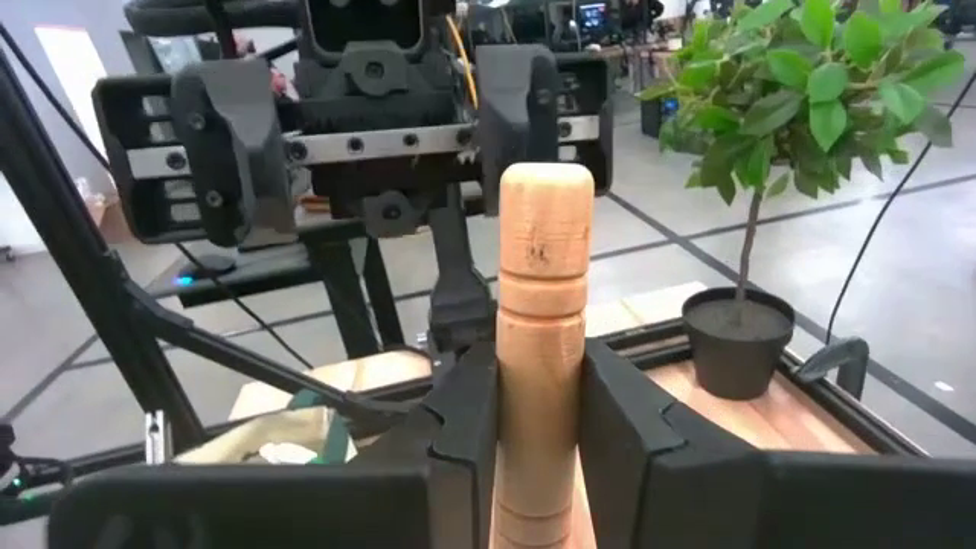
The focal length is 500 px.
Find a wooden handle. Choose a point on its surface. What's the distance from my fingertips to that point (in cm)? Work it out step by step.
Where the fingertips would meet: pixel (531, 362), depth ≈ 10.9 cm
Wooden handle: pixel (542, 383), depth ≈ 9.3 cm
Ahead = object depth - fingertip depth = 9.3 - 10.9 = -1.6 cm
Right of the fingertips ≈ 0.1 cm
Down from the fingertips ≈ 0.1 cm
Straight-line distance = √(ahead² + right² + down²) = √((-1.6)² + 0.1² + 0.1²) = 1.6 cm
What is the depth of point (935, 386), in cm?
165.2
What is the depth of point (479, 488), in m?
0.067
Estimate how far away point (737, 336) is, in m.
0.537
